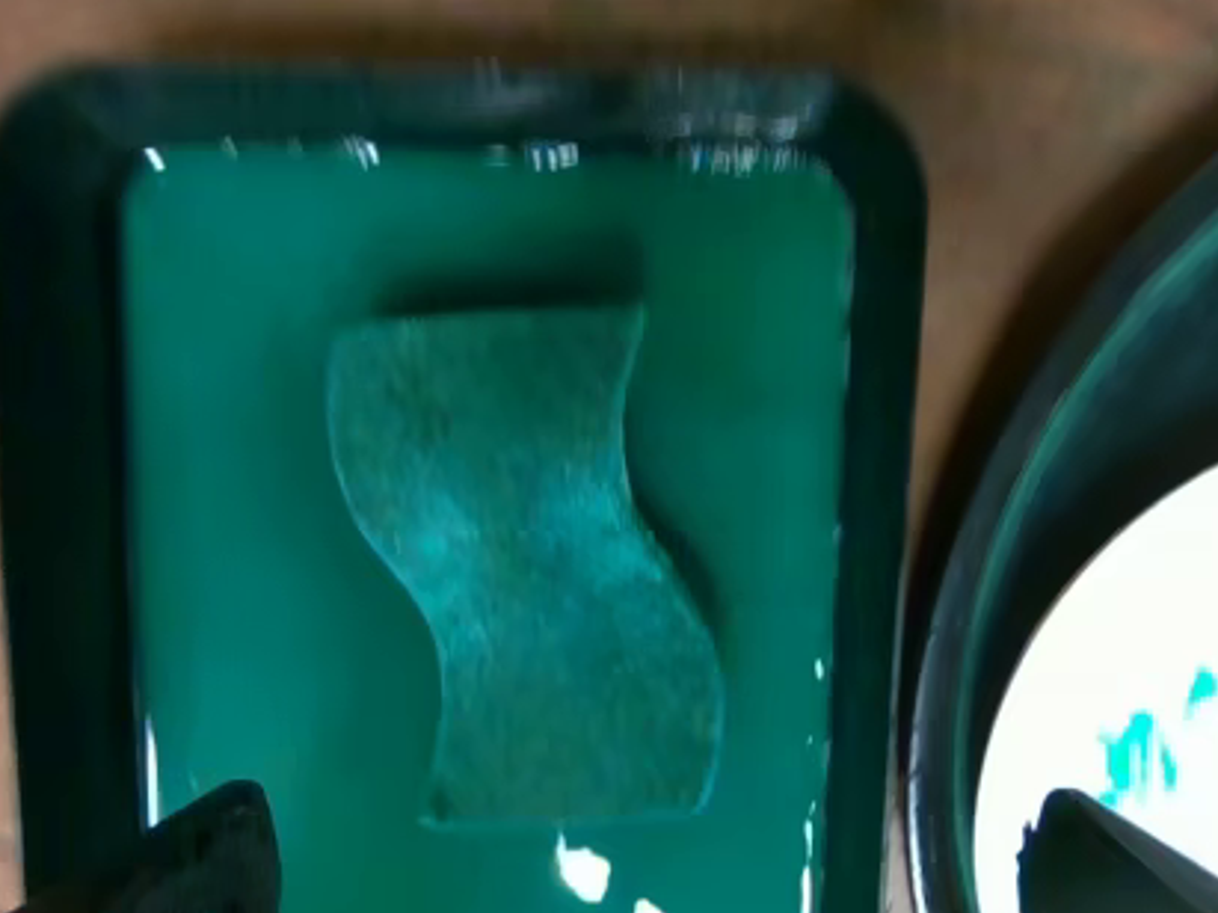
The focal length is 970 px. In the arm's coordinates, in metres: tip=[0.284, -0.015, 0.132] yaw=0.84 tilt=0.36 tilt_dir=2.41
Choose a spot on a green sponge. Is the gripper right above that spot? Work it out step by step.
Green sponge: at (531, 567)
Where the gripper would land: (645, 593)
Error right in the image ≈ -0.025 m
Error up in the image ≈ 0.007 m
Image right, in the arm's axes = (cos(yaw), sin(yaw)) = (cos(0.84), sin(0.84)) = (0.667, 0.745)
Image up, in the arm's axes = (-sin(yaw), cos(yaw)) = (-0.745, 0.667)
Move = error right · image right + error up · image up = -0.025 · (0.667, 0.745) + 0.007 · (-0.745, 0.667) = (-0.022, -0.014) m
Target = tip + move = (0.284, -0.015) + (-0.022, -0.014) = (0.262, -0.029) m
Distance to move = √((-0.022)² + (-0.014)²) = 0.026 m
Lined up (within 0.02 m)? 0.026 ≥ 0.02, so no
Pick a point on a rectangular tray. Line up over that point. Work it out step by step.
Rectangular tray: at (66, 496)
Where the gripper would land: (645, 593)
Error right in the image ≈ -0.133 m
Error up in the image ≈ 0.020 m
Image right, in the arm's axes = (cos(yaw), sin(yaw)) = (cos(0.84), sin(0.84)) = (0.667, 0.745)
Image up, in the arm's axes = (-sin(yaw), cos(yaw)) = (-0.745, 0.667)
Move = error right · image right + error up · image up = -0.133 · (0.667, 0.745) + 0.020 · (-0.745, 0.667) = (-0.104, -0.086) m
Target = tip + move = (0.284, -0.015) + (-0.104, -0.086) = (0.180, -0.101) m
Distance to move = √((-0.104)² + (-0.086)²) = 0.135 m
Lined up to begin with (within 0.02 m)? 0.135 ≥ 0.02, so no
